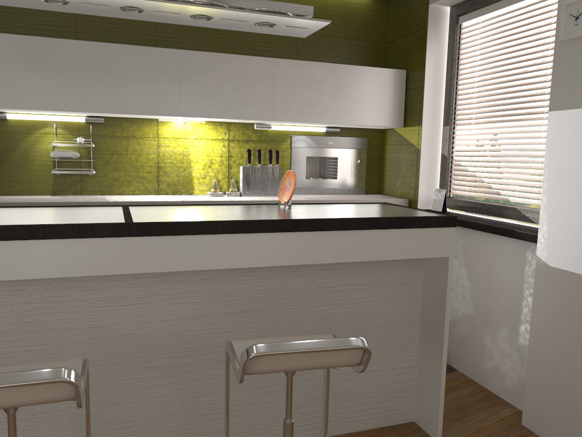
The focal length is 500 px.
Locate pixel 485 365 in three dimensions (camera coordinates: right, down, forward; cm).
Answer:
(120, 91, 312)

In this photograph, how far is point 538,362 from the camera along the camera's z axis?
2.58 m

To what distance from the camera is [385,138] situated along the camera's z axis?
4.20m

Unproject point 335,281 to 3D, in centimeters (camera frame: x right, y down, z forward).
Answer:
(21, 31, 244)

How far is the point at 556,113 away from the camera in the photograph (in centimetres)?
245

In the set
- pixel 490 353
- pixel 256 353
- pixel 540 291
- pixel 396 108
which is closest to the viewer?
pixel 256 353

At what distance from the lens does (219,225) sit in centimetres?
200

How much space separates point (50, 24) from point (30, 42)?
392mm

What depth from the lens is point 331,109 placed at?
3683 millimetres

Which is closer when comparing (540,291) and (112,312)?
(112,312)

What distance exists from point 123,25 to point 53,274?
225cm

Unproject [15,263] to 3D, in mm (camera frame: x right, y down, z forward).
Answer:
(-971, 159, 1774)

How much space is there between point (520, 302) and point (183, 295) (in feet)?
6.15

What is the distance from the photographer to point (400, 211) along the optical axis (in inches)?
101

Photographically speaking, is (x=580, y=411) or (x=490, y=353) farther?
(x=490, y=353)

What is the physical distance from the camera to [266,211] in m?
2.39

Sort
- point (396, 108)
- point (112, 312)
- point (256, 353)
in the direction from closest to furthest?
point (256, 353)
point (112, 312)
point (396, 108)

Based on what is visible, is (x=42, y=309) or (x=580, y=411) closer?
(x=42, y=309)

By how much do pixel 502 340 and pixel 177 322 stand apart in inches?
75.9

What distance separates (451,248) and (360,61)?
86.6 inches

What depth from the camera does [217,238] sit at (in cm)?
201

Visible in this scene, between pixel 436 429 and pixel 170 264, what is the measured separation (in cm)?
158

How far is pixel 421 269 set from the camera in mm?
2594
